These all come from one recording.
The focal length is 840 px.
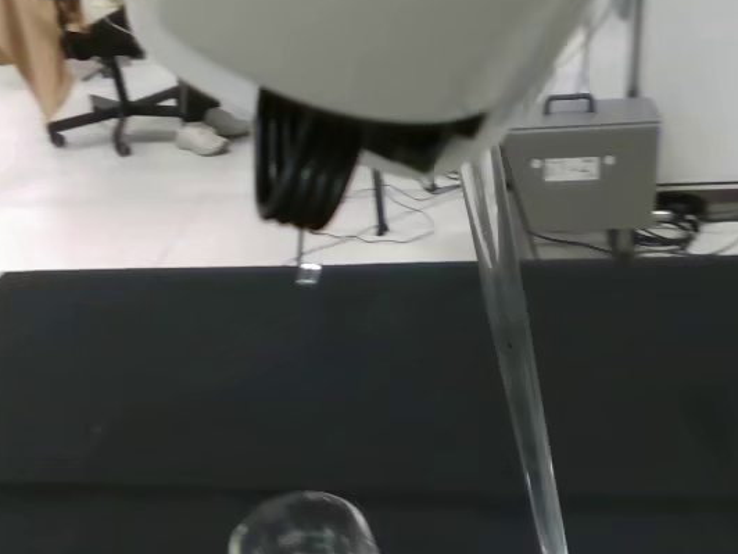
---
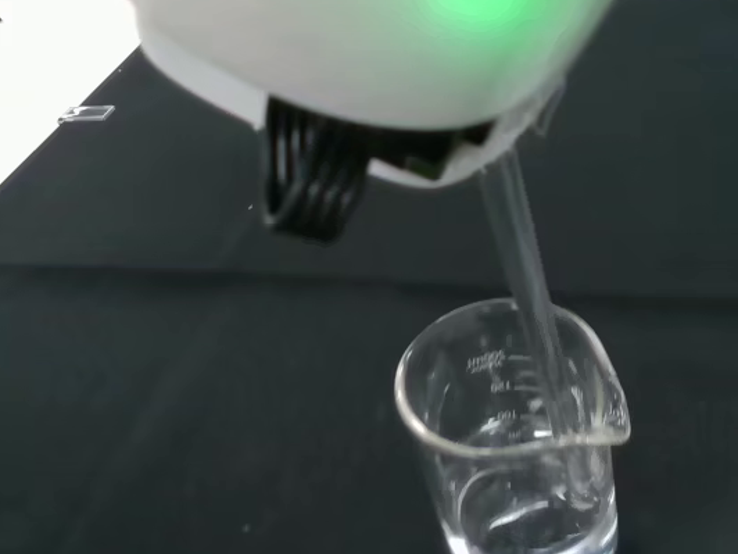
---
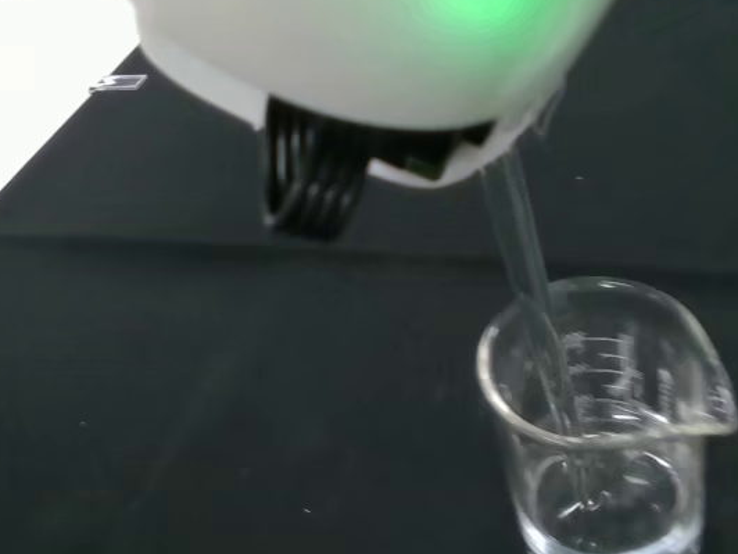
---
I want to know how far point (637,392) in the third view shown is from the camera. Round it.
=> 30 cm.
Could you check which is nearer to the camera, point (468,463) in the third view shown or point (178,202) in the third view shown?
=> Point (468,463) in the third view shown.
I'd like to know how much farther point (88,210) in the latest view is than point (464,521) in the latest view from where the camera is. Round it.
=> 23 cm.
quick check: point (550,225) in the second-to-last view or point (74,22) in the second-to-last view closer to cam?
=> Point (550,225) in the second-to-last view.
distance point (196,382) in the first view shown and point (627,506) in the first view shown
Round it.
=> 36 cm.
